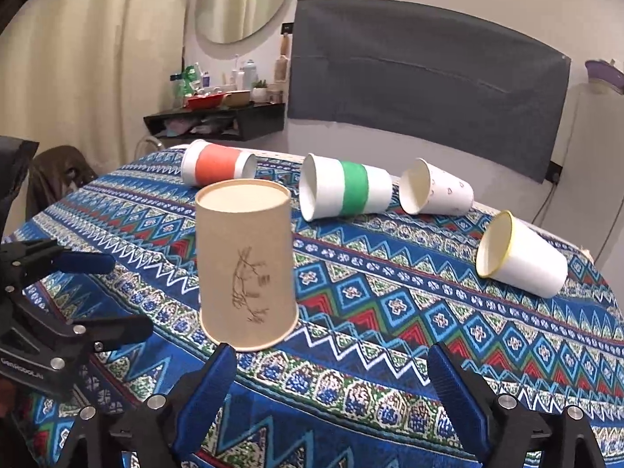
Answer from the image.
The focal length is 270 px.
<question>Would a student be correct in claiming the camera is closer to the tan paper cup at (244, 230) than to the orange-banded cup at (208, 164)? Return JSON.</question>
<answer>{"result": "yes"}</answer>
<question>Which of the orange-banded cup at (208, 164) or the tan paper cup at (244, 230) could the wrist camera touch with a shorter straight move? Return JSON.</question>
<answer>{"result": "the tan paper cup"}</answer>
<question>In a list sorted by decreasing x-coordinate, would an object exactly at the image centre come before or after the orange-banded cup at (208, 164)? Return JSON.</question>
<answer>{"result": "before"}</answer>
